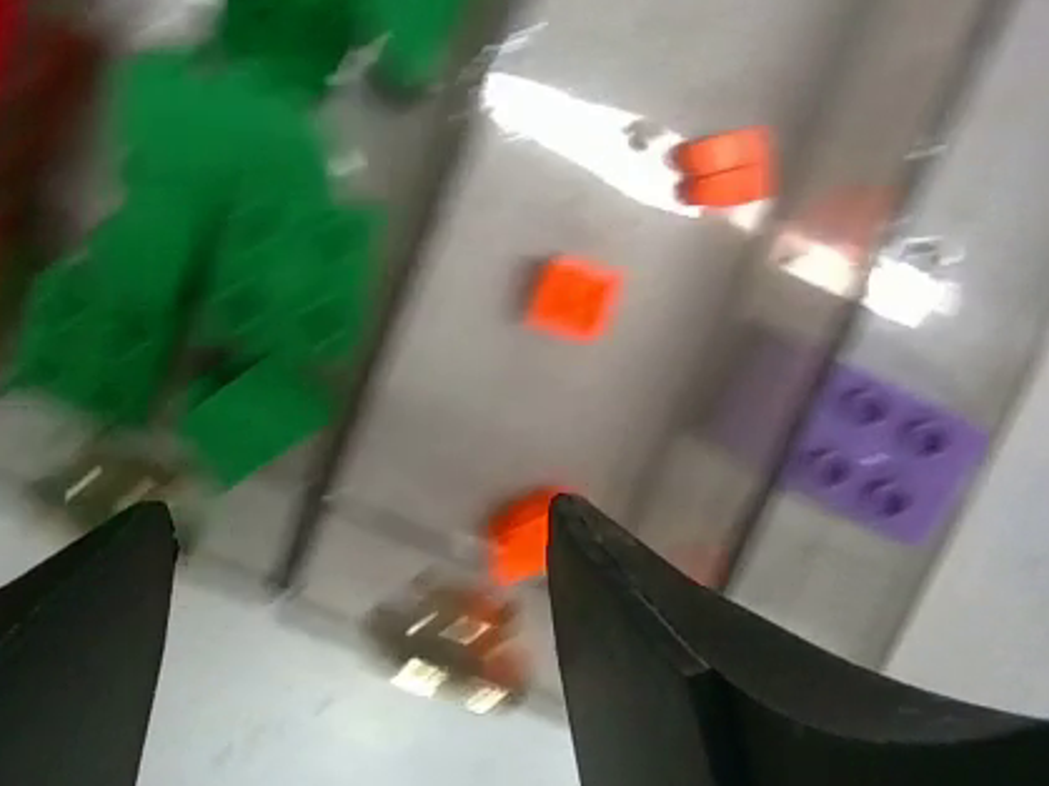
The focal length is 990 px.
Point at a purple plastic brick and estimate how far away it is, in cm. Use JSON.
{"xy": [885, 459], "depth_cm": 22.3}
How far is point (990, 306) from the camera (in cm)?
23.9
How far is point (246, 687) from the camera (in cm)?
26.0
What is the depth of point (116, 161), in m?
0.197
